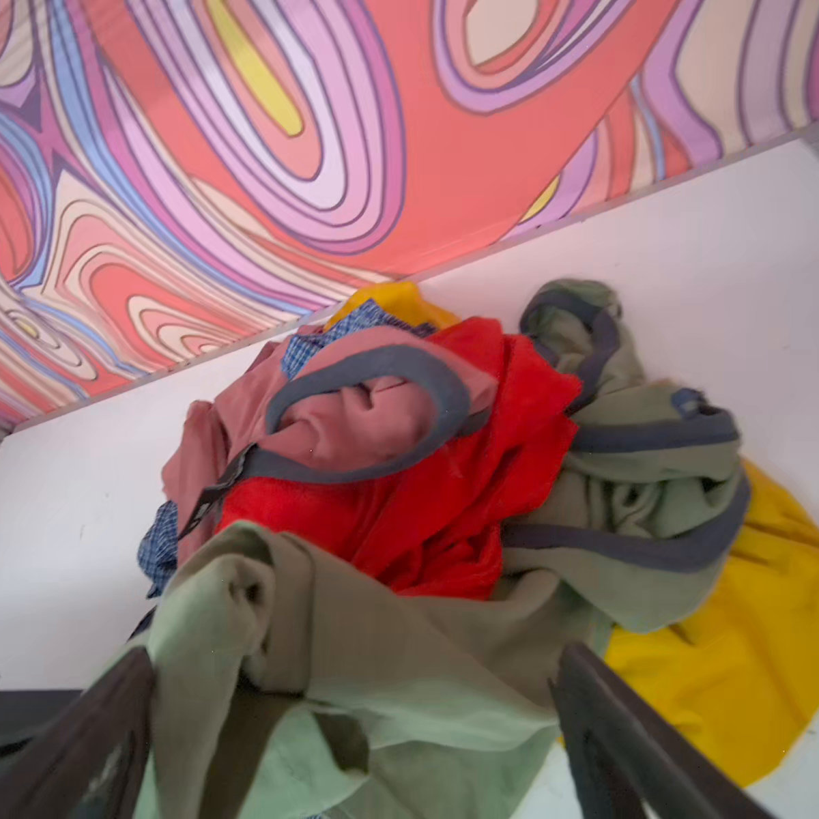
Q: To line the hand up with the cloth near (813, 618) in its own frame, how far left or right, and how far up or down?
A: 23.2cm right, 10.1cm down
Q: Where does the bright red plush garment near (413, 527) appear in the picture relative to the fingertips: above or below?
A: above
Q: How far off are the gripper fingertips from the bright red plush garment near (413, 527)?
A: approx. 11.2cm
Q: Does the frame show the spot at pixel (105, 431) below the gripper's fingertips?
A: no
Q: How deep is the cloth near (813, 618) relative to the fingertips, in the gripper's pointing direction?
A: approx. 9.4cm
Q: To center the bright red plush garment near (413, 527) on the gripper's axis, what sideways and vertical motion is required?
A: 3.0cm right, 4.8cm down
